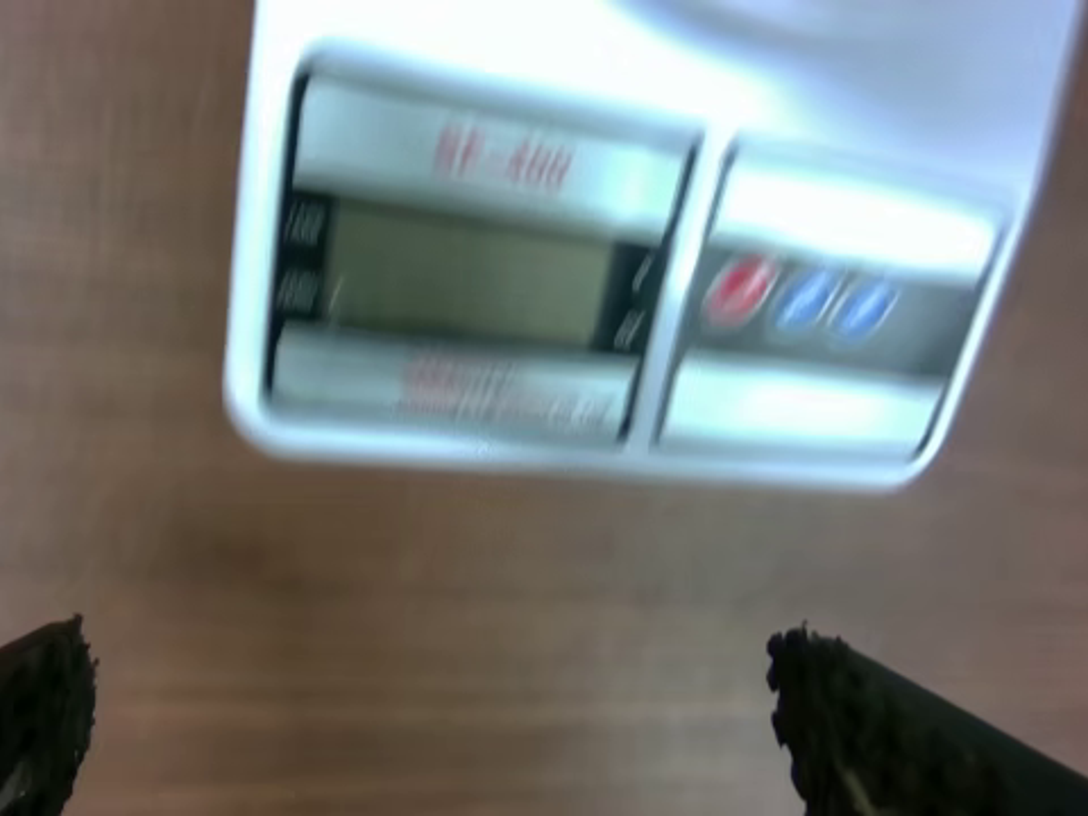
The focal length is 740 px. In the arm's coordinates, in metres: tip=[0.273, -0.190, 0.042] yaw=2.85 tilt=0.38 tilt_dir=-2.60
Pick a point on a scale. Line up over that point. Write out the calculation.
Scale: at (633, 223)
Spot straight below the gripper: (373, 530)
Offset right in the picture ≈ 0.041 m
Offset up in the picture ≈ 0.060 m
Picture right, in the arm's axes = (cos(yaw), sin(yaw)) = (cos(2.85), sin(2.85)) = (-0.958, 0.287)
Picture up, in the arm's axes = (-sin(yaw), cos(yaw)) = (-0.287, -0.958)
Move = offset right × picture right + offset up × picture up = 0.041 × (-0.958, 0.287) + 0.060 × (-0.287, -0.958) = (-0.056, -0.046) m
Goal = tip + move = (0.273, -0.190) + (-0.056, -0.046) = (0.217, -0.236) m
Length of the move = √((-0.056)² + (-0.046)²) = 0.072 m
Lined up before moving (within 0.02 m)? 0.072 ≥ 0.02, so no
